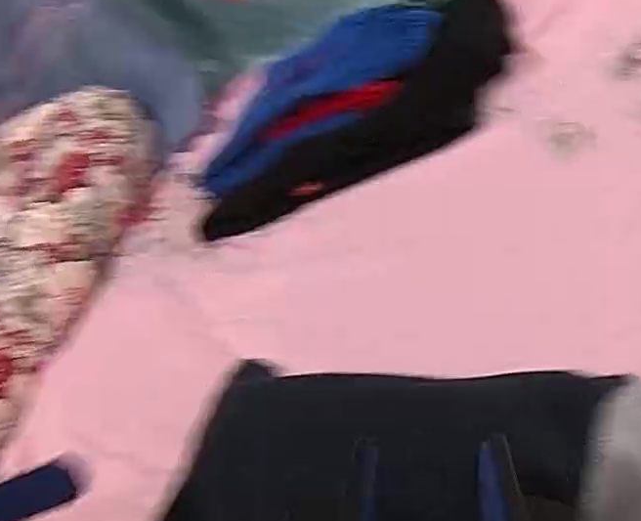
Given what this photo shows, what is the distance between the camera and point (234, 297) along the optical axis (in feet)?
1.591

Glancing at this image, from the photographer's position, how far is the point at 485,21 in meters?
0.461

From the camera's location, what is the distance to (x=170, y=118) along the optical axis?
82.3 cm

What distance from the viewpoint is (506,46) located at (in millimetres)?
429

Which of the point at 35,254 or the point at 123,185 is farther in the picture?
the point at 123,185

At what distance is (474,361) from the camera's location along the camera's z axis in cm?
28.3

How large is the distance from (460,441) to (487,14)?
404mm

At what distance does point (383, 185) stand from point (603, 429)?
0.335 m

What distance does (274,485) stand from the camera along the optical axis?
226 millimetres

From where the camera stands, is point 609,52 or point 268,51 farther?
point 268,51

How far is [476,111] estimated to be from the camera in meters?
0.441

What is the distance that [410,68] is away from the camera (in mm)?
479

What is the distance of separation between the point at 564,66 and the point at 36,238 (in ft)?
2.027

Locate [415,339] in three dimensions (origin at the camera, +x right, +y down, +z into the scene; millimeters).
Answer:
(51, 43, 321)

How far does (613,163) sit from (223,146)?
0.376 metres

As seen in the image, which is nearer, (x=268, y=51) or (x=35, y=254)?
(x=35, y=254)

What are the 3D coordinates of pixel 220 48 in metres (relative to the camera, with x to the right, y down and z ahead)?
(-0.151, -0.301, 0.817)
